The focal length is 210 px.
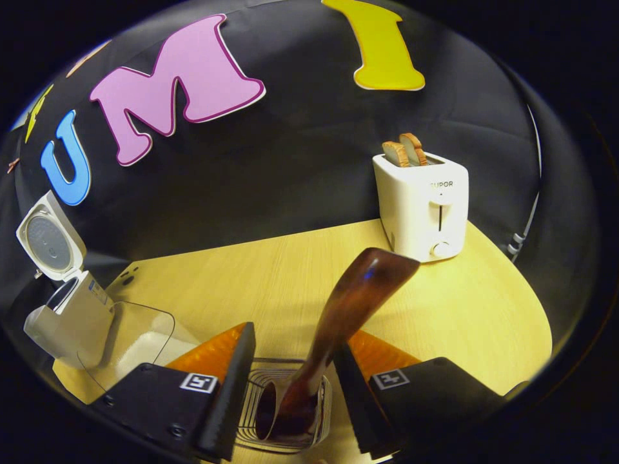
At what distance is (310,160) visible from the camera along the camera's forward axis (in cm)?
37.4

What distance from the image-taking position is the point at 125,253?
1.684 ft

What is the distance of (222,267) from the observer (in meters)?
0.44

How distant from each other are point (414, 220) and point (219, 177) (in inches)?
14.14

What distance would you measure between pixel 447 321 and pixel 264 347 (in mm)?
242

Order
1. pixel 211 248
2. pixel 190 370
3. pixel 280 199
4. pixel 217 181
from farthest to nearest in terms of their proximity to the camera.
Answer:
pixel 211 248 → pixel 280 199 → pixel 217 181 → pixel 190 370

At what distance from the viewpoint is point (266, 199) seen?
0.43 meters

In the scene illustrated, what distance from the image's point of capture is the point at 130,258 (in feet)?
1.77

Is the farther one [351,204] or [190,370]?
[351,204]

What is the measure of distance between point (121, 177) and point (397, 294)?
611 mm

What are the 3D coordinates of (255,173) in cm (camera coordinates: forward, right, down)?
(38.1, -10.2, -13.1)

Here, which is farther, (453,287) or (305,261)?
(305,261)

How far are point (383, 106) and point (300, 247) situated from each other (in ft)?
1.22

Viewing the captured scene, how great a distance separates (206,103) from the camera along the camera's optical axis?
253mm

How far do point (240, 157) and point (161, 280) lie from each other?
16.57 inches

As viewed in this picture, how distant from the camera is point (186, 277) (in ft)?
1.42

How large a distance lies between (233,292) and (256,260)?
10.4 cm

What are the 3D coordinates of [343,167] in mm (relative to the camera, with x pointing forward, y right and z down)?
(390, 70, -145)

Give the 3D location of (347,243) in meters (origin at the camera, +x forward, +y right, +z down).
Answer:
(0.410, 0.077, 0.027)

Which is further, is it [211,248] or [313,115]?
[211,248]

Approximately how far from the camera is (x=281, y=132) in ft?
1.08

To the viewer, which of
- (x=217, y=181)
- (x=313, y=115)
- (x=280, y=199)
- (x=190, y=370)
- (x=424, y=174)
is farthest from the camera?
(x=280, y=199)

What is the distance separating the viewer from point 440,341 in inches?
6.86
